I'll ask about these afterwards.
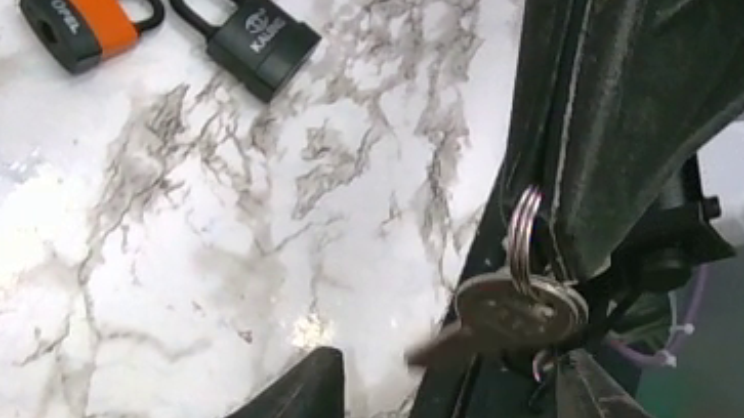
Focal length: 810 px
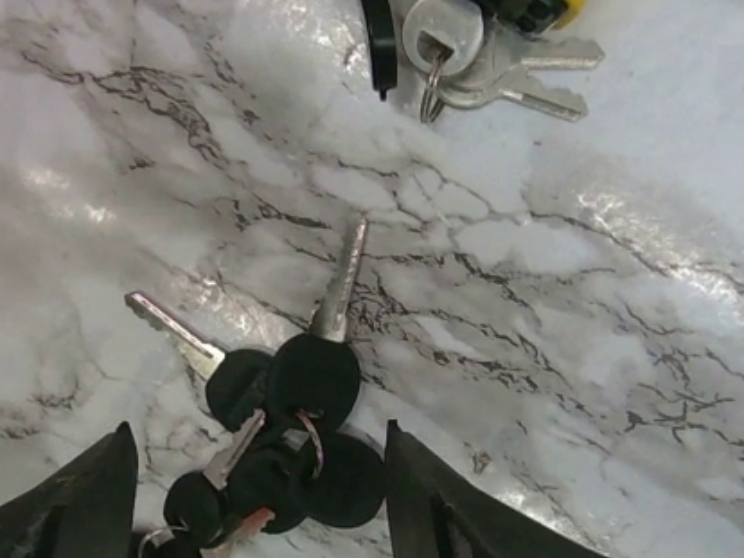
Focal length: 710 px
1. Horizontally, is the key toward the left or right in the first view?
Right.
